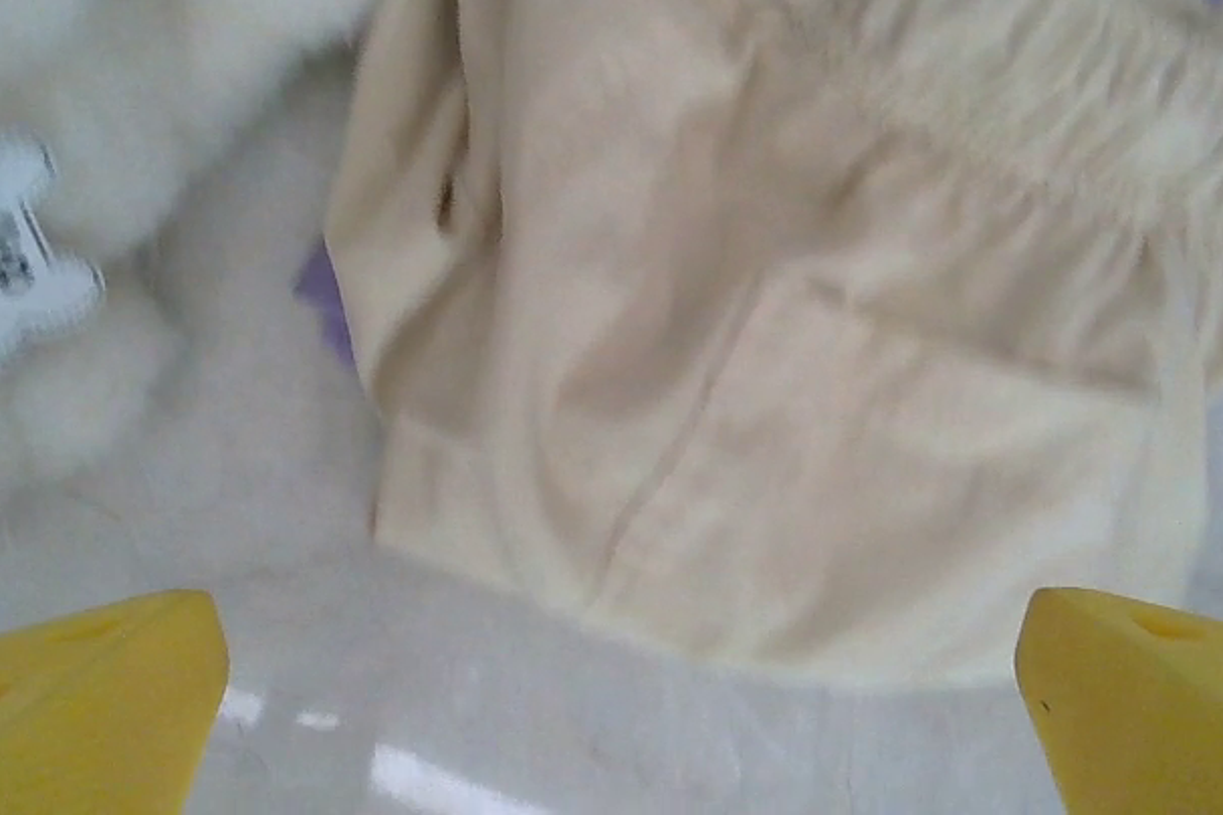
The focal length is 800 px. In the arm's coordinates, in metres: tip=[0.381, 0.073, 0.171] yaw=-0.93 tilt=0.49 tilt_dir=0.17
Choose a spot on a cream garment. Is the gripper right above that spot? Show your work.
Cream garment: at (798, 230)
Where the gripper would land: (525, 485)
Offset right in the picture ≈ 0.058 m
Offset up in the picture ≈ 0.056 m
Picture right, in the arm's axes = (cos(yaw), sin(yaw)) = (cos(-0.93), sin(-0.93)) = (0.598, -0.802)
Picture up, in the arm's axes = (-sin(yaw), cos(yaw)) = (0.802, 0.598)
Move = offset right × picture right + offset up × picture up = 0.058 × (0.598, -0.802) + 0.056 × (0.802, 0.598) = (0.080, -0.013) m
New position = tip + move = (0.381, 0.073) + (0.080, -0.013) = (0.461, 0.060) m
Length of the move = √(0.080² + (-0.013)²) = 0.081 m
Lined up (within 0.02 m)? 0.081 ≥ 0.02, so no
